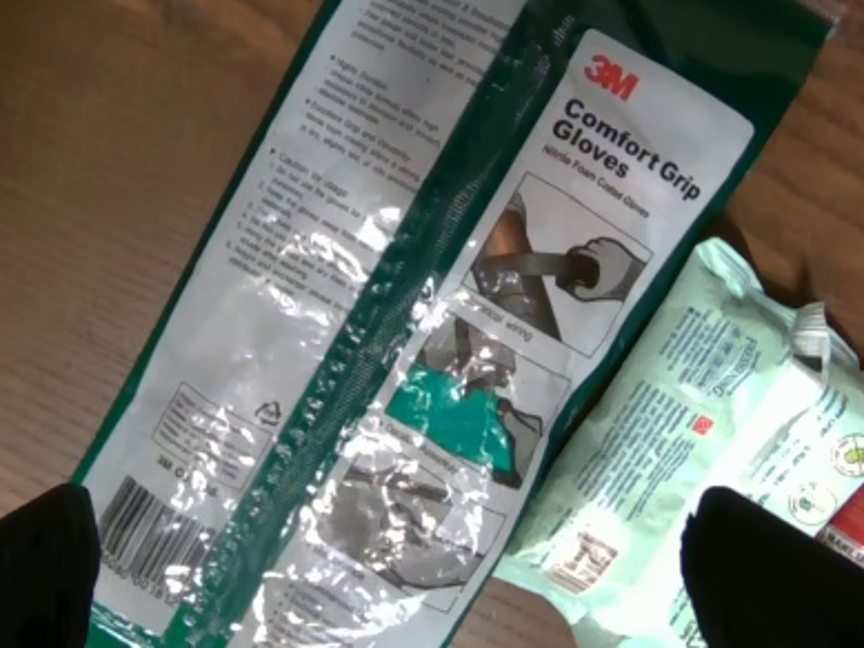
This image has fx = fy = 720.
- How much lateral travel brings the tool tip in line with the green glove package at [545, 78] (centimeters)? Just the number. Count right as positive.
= 4.7
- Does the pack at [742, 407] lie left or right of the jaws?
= right
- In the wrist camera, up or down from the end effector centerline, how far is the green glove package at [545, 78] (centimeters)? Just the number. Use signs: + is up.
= 3.0
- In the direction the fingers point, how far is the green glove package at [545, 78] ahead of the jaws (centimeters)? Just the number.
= 14.4
